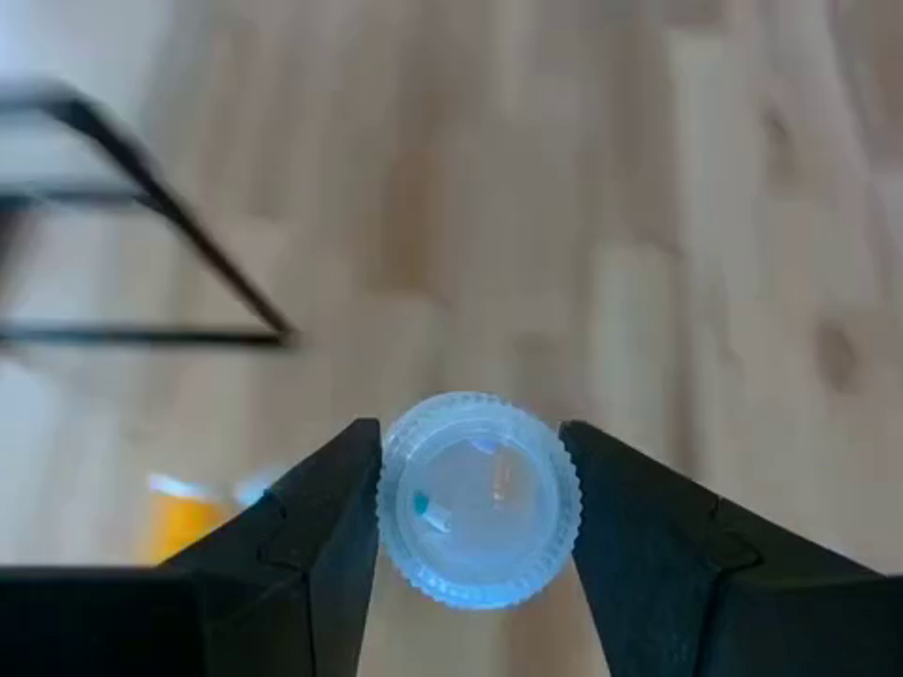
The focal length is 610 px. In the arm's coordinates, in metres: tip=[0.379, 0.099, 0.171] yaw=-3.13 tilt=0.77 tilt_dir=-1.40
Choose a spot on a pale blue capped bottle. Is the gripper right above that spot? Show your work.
Pale blue capped bottle: at (478, 499)
Spot straight below the gripper: (481, 449)
Gap right in the picture ~ 0.001 m
Gap up in the picture ~ -0.011 m
Picture right, in the arm's axes = (cos(yaw), sin(yaw)) = (cos(-3.13), sin(-3.13)) = (-1.000, -0.012)
Picture up, in the arm's axes = (-sin(yaw), cos(yaw)) = (0.012, -1.000)
Move = gap right * picture right + gap up * picture up = 0.001 * (-1.000, -0.012) + (-0.011) * (0.012, -1.000) = (-0.001, 0.011) m
Goal = tip + move = (0.379, 0.099) + (-0.001, 0.011) = (0.378, 0.110) m
Length of the move = sqrt((-0.001)**2 + 0.011**2) = 0.011 m
Lined up (within 0.02 m)? 0.011 < 0.02, so yes
